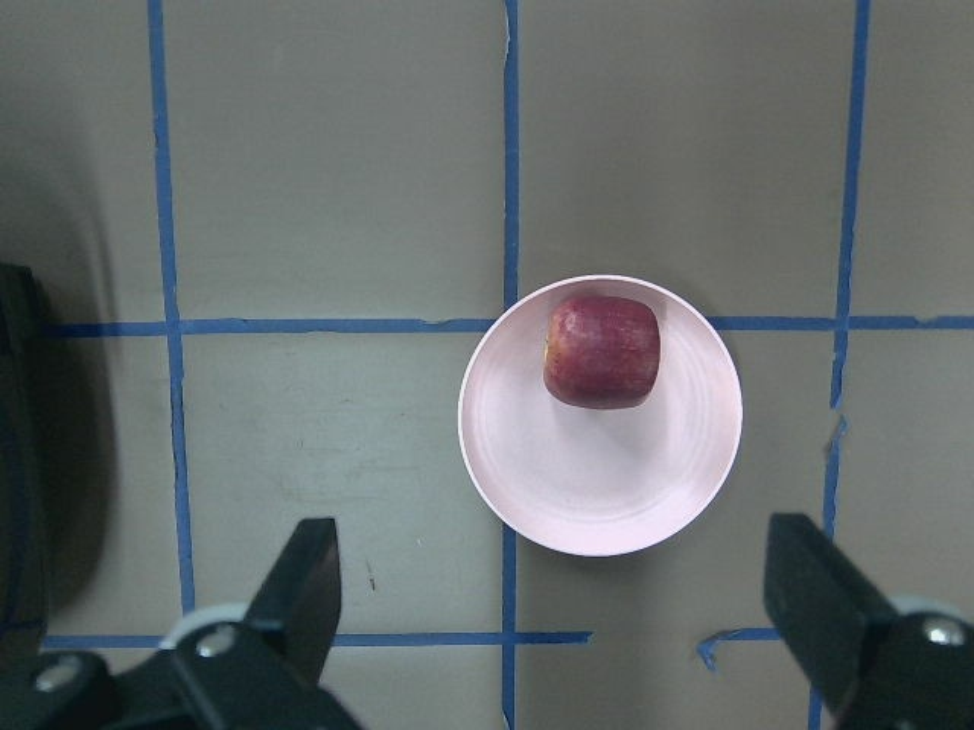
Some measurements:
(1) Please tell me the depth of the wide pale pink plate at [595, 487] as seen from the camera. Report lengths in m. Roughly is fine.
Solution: 0.52 m from the camera.
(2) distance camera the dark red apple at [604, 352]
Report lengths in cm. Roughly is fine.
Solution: The depth is 43 cm.
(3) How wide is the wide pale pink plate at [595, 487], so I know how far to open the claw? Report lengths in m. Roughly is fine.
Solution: Looks like 0.20 m.
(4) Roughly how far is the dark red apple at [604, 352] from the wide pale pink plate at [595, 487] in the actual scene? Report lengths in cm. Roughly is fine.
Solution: It's about 13 cm.
